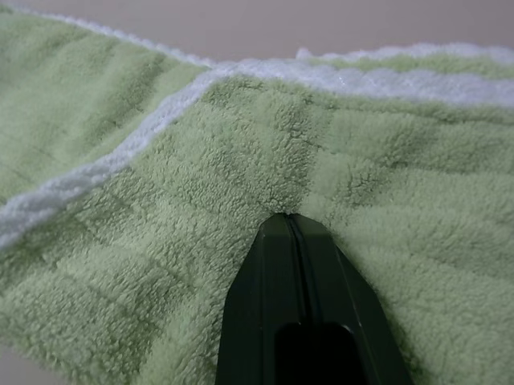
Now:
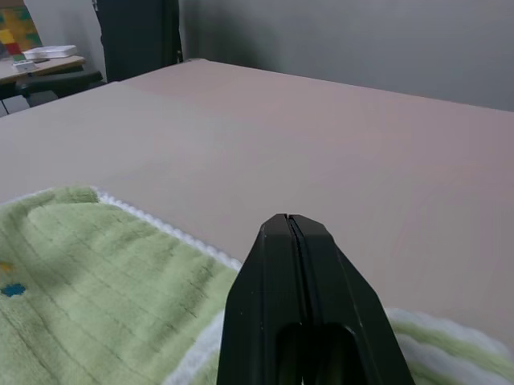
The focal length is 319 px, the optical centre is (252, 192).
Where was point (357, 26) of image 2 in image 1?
out of view
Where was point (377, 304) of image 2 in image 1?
on the gripper
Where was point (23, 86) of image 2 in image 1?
out of view
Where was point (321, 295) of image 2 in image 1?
on the gripper
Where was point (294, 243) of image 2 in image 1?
on the gripper
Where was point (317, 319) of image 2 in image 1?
on the gripper
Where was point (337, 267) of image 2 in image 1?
on the gripper
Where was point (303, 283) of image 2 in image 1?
on the gripper
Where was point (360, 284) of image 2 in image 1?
on the gripper
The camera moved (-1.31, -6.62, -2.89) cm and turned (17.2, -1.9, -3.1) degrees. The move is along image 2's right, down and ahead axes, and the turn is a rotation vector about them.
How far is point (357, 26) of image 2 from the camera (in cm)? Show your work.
Match in image 1: out of view, so can't triangulate
Depth: about 79.3 cm
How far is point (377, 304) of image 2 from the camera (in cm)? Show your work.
Match in image 1: it moves with the camera, so can't triangulate
Depth: about 6.4 cm
